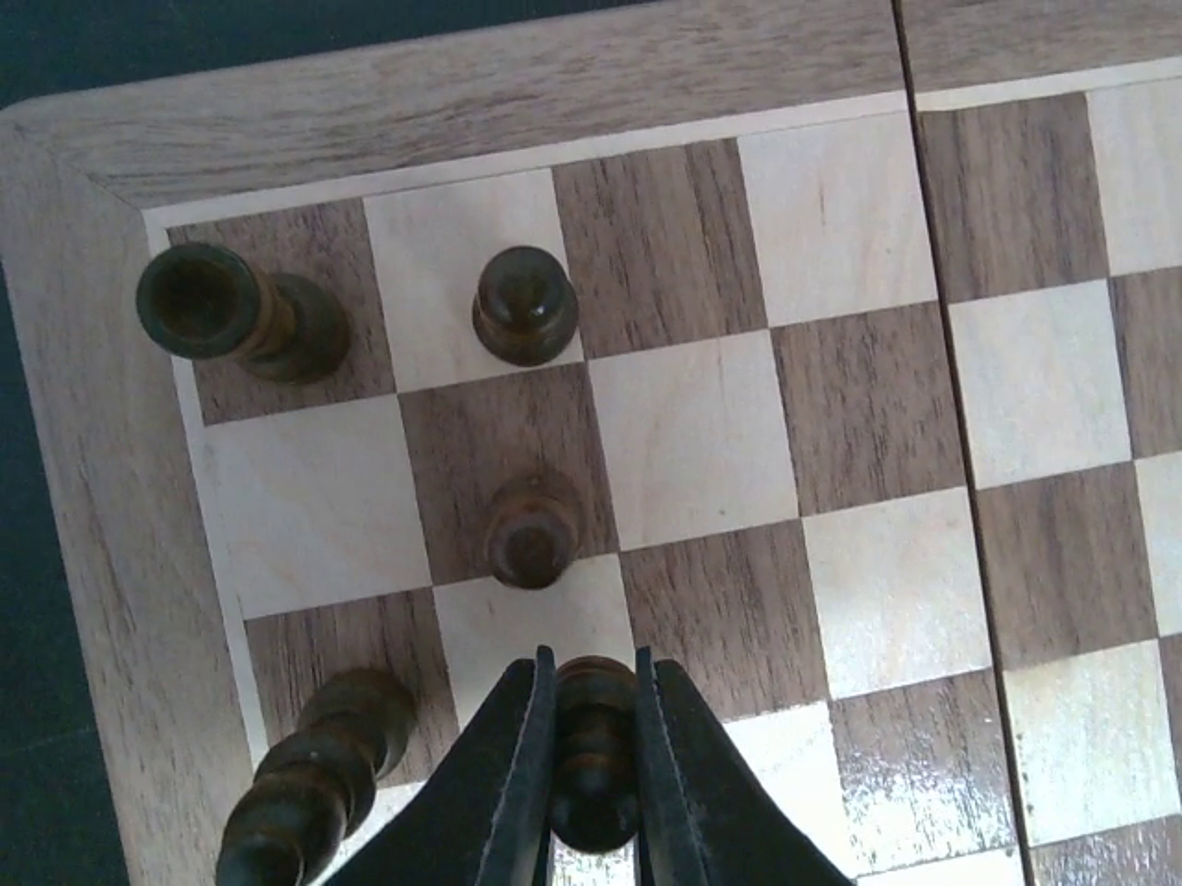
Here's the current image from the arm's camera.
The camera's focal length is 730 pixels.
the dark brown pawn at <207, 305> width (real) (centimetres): 1.1
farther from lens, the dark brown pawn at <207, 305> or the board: board
